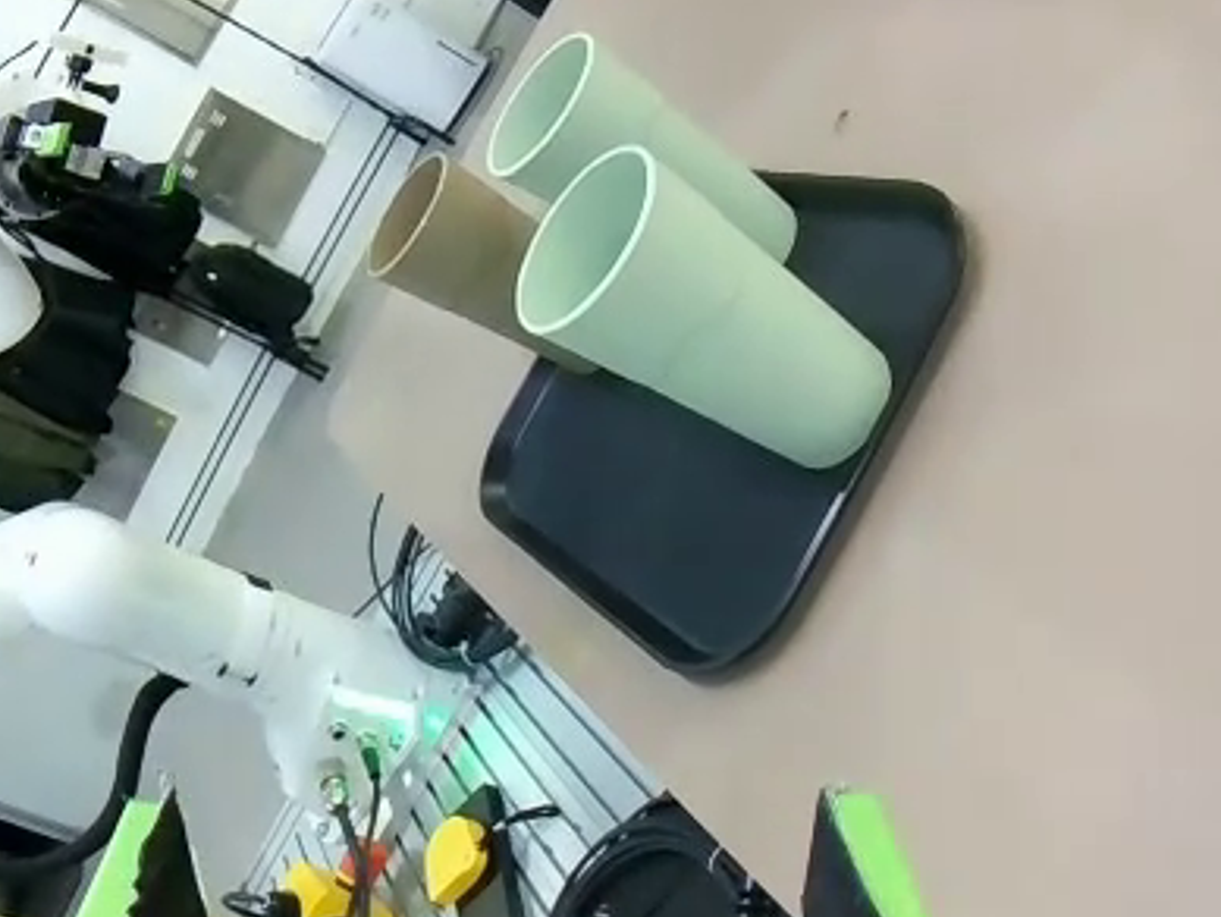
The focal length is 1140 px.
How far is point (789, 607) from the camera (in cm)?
48.8
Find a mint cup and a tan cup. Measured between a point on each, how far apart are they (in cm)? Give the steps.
Mint cup: at (638, 277), depth ≈ 41.9 cm
Tan cup: at (450, 246), depth ≈ 63.3 cm
Offset across the image ≈ 9.7 cm
Depth offset = 63.3 - 41.9 = 21.4 cm
Distance = sqrt(offset across the image^2 + depth offset^2) = sqrt(9.7^2 + 21.4^2) = 23.5 cm
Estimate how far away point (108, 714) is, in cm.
439.0
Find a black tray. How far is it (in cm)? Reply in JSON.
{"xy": [673, 522], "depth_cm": 59.7}
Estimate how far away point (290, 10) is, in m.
4.043
